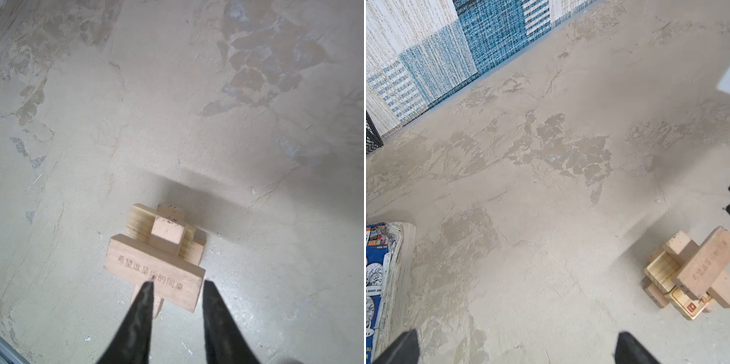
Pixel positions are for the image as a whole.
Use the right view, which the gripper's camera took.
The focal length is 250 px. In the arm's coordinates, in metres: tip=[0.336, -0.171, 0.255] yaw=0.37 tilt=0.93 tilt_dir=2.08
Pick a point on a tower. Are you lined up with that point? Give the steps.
Tower: pixel (696, 272)
Going straight down, the gripper lands at: (550, 311)
Error right in the picture ≈ 0.149 m
Error up in the picture ≈ 0.031 m
Picture right, in the arm's axes = (cos(yaw), sin(yaw)) = (cos(0.37), sin(0.37)) = (0.932, 0.362)
Picture up, in the arm's axes = (-sin(yaw), cos(yaw)) = (-0.362, 0.932)
Move = error right × picture right + error up × picture up = 0.149 × (0.932, 0.362) + 0.031 × (-0.362, 0.932) = (0.128, 0.083) m
Target = tip + move = (0.336, -0.171) + (0.128, 0.083) = (0.464, -0.088) m
Length of the move = √(0.128² + 0.083²) = 0.153 m
Lined up (within 0.02 m)? 0.153 ≥ 0.02, so no
